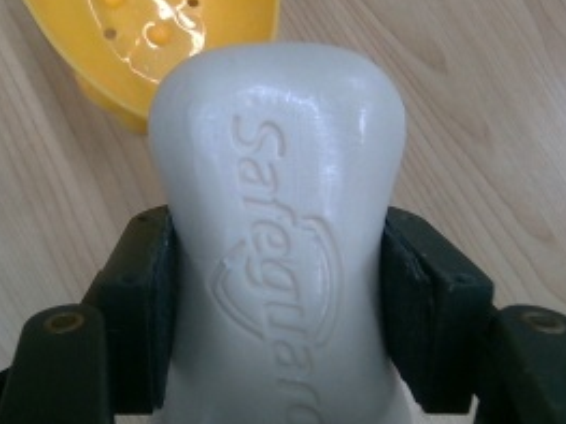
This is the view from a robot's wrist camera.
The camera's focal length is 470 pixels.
The distance from the camera to the spot at (534,201) exceeds that to the spot at (235,140) by 130 mm.
Seen from the camera, the spot at (91,194) lies at a depth of 170 mm.
In the comparison between the spot at (457,37) and the spot at (235,244), the closer to the camera is the spot at (235,244).
The spot at (519,54) sits 213 mm from the camera.
The segment joining the spot at (440,255) and the spot at (91,194) has a length of 134 mm.
